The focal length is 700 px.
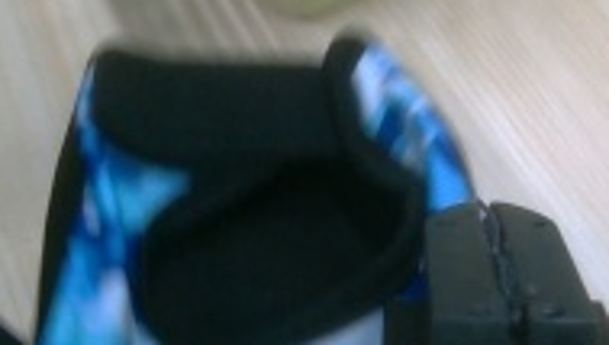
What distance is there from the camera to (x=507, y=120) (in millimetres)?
184

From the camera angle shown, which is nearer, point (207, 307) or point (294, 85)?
point (207, 307)

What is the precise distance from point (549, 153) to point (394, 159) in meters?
0.076

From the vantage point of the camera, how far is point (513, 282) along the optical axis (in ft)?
0.269

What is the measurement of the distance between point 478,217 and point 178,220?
0.047 metres

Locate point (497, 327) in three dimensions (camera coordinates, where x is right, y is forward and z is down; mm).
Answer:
(21, 75, 17)

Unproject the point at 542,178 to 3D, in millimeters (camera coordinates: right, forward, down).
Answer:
(62, 175, 2)

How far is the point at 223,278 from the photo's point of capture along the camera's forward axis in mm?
113

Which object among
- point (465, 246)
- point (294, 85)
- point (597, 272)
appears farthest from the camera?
point (597, 272)

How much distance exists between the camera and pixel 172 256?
115mm

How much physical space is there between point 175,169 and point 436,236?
4.7cm

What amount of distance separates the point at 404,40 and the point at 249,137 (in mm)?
91

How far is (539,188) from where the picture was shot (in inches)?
6.85

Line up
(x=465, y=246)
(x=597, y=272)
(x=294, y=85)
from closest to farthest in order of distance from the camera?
(x=465, y=246)
(x=294, y=85)
(x=597, y=272)

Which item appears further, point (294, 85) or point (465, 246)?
point (294, 85)

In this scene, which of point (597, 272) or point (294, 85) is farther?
point (597, 272)

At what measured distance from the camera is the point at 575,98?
184mm

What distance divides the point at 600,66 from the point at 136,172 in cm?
13.3

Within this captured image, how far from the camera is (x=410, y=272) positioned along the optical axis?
100 millimetres

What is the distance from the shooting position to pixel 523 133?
0.596ft

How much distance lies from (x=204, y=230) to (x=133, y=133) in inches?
0.75

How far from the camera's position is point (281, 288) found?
0.112m

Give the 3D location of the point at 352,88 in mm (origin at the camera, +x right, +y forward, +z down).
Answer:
(10, 132, -15)
